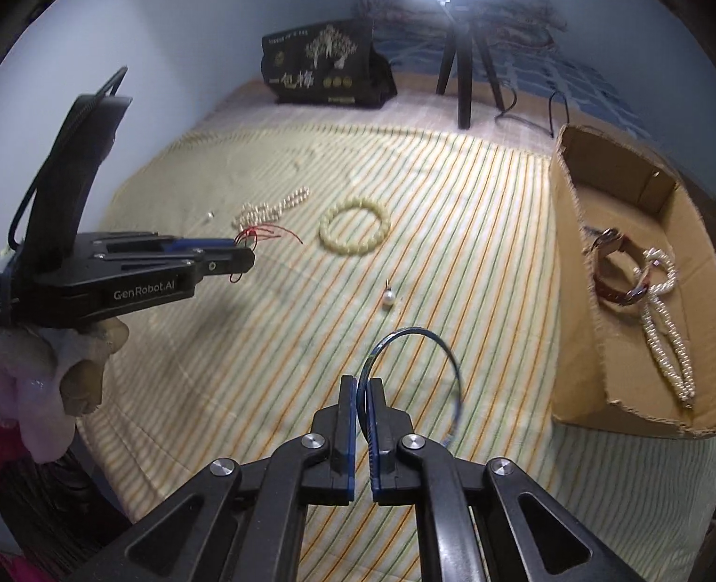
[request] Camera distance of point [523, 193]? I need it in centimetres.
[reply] Around 22.9 centimetres
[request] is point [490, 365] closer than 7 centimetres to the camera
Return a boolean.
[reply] False
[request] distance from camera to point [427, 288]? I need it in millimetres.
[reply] Around 194 millimetres
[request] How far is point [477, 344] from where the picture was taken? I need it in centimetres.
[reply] Around 16.8 centimetres
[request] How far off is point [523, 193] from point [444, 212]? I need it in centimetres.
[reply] Around 8.7 centimetres
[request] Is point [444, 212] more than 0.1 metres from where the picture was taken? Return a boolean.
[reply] True
